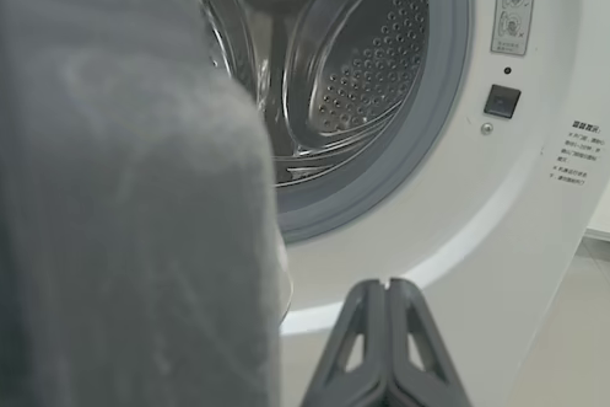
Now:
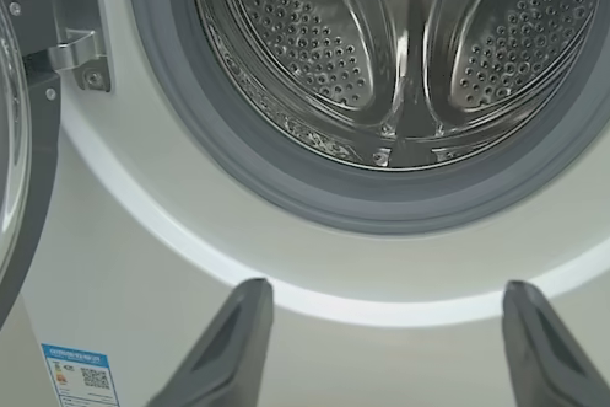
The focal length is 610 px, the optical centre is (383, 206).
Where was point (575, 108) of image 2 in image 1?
[393, 144]
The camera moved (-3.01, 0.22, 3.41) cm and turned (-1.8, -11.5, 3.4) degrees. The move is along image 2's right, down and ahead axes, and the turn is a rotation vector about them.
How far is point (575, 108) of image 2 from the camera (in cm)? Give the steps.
Same point in image 1: (393, 144)
Lens distortion: small
Corrected for the turn = (393, 144) rotated by (1.8, 11.5, -3.4) degrees = (513, 119)
Parallax in x = 513 - 575 = -62 px
Pixels from centre = 513 - 383 = 130 px
Depth = (focal length × move right - pixels from centre × move ahead) / parallax = (610 × (-3.01) - 130 × 3.41) / (-62) = (-1836.1 - 443.3) / (-62) = -2279.4 / (-62) = 36.8 cm
